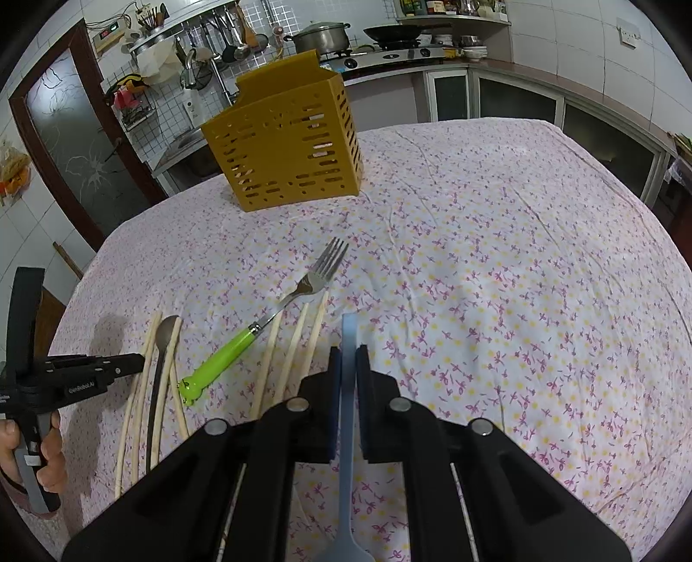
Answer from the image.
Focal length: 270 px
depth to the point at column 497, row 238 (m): 0.20
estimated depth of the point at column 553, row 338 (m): 0.13
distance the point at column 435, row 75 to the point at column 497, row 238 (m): 1.22
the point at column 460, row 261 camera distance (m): 0.19
